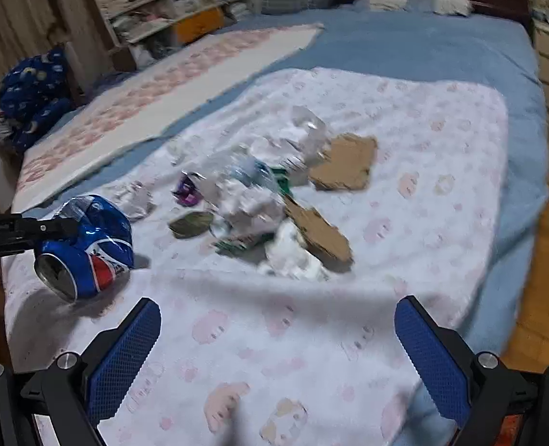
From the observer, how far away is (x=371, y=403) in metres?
0.141

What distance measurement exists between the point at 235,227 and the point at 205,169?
19.5 centimetres

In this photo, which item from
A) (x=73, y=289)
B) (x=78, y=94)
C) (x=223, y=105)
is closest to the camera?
(x=73, y=289)

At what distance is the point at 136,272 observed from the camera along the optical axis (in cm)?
24.4

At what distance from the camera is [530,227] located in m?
0.217

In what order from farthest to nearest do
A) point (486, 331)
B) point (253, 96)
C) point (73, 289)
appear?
point (253, 96) → point (73, 289) → point (486, 331)

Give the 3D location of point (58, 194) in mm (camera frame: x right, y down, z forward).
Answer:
(-444, -56, 489)

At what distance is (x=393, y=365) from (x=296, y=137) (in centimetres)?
27.3

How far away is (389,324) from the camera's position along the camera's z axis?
0.544 ft

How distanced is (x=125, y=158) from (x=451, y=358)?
0.615m

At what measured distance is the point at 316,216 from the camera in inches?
10.83

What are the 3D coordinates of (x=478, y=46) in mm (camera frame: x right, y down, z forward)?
(544, -470, 546)

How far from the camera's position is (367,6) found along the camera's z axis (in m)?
1.165

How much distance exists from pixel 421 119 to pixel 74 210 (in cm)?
44.4

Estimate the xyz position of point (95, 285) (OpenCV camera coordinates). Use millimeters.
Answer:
(-160, 57, 228)

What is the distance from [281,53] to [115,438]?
95.9 cm

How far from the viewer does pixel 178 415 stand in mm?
153

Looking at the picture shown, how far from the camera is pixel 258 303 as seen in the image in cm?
19.9

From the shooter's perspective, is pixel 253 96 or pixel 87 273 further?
pixel 253 96

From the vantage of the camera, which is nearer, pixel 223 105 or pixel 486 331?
pixel 486 331

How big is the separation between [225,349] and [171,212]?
0.230m

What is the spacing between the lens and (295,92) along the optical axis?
0.519 meters

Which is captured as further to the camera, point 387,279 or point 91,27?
point 91,27
